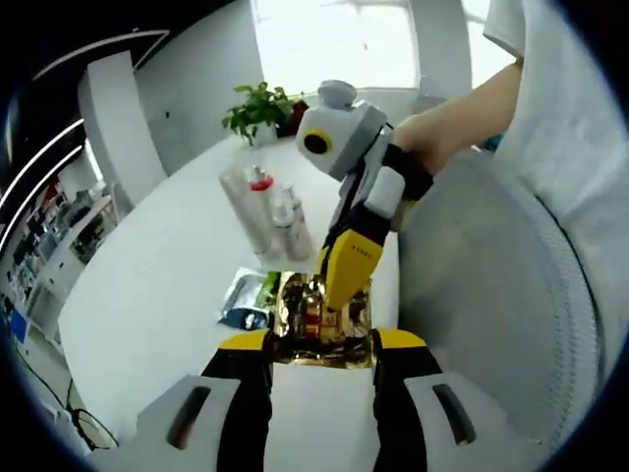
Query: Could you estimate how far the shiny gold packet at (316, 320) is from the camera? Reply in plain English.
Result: In this image, the depth of the shiny gold packet at (316, 320) is roughly 12.4 centimeters.
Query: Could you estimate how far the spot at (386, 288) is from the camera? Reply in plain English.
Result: In this image, the depth of the spot at (386, 288) is roughly 29.8 centimeters.
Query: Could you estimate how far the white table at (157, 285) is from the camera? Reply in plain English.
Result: In this image, the depth of the white table at (157, 285) is roughly 36.2 centimeters.
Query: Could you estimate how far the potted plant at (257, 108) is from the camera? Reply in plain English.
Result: In this image, the depth of the potted plant at (257, 108) is roughly 83.8 centimeters.
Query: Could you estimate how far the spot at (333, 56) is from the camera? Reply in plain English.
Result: In this image, the depth of the spot at (333, 56) is roughly 169.2 centimeters.
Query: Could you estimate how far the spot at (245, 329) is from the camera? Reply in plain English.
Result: In this image, the depth of the spot at (245, 329) is roughly 27.4 centimeters.
